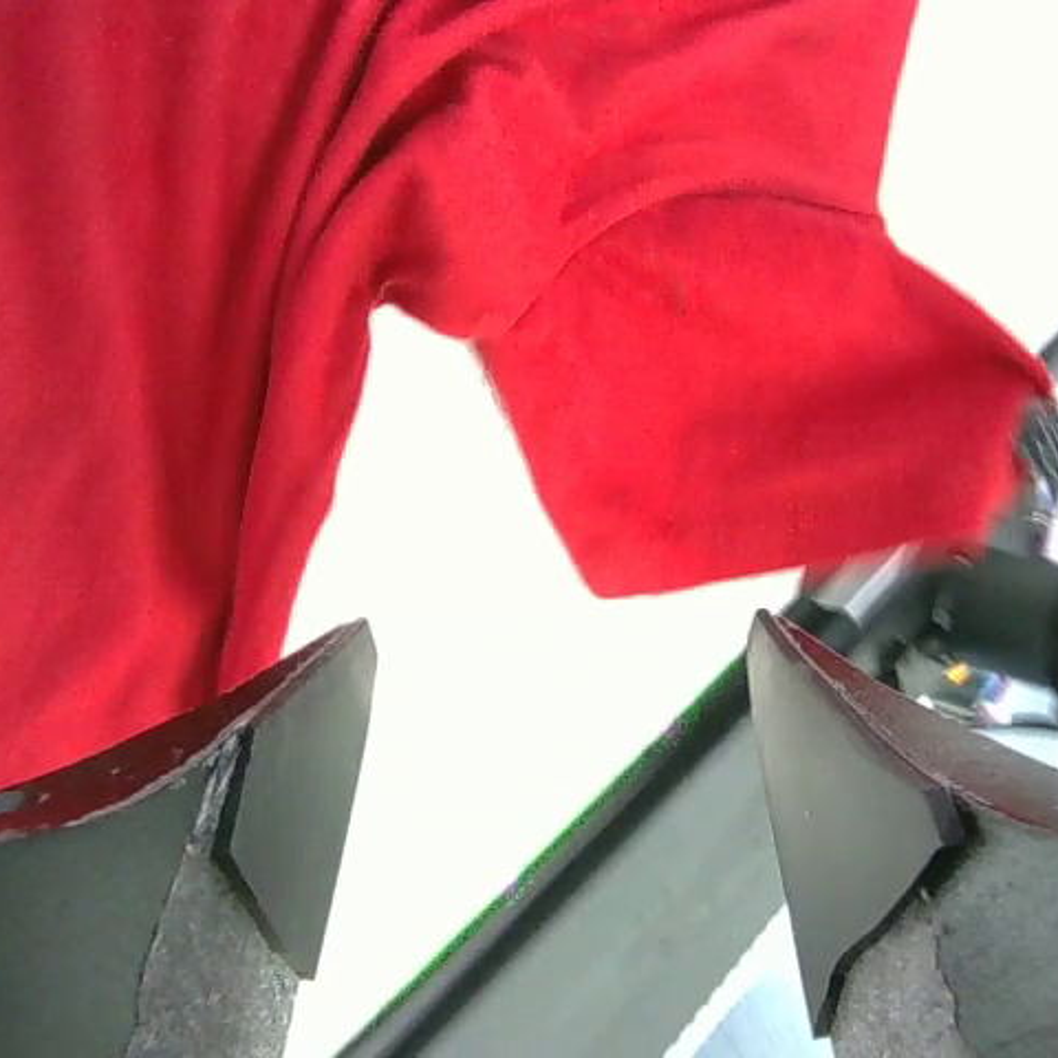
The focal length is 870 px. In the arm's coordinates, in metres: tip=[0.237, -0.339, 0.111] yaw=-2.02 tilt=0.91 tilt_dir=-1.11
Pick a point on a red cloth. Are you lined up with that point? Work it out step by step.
Red cloth: at (135, 214)
Going straight down, the gripper lands at: (323, 545)
Error right in the image ≈ -0.039 m
Error up in the image ≈ 0.079 m
Image right, in the arm's axes = (cos(yaw), sin(yaw)) = (cos(-2.02), sin(-2.02)) = (-0.434, -0.901)
Image up, in the arm's axes = (-sin(yaw), cos(yaw)) = (0.901, -0.434)
Move = error right × image right + error up × image up = -0.039 × (-0.434, -0.901) + 0.079 × (0.901, -0.434) = (0.088, 0.001) m
Goal = tip + move = (0.237, -0.339) + (0.088, 0.001) = (0.325, -0.338) m
Length of the move = √(0.088² + 0.001²) = 0.088 m
Lined up (within 0.02 m)? 0.088 ≥ 0.02, so no
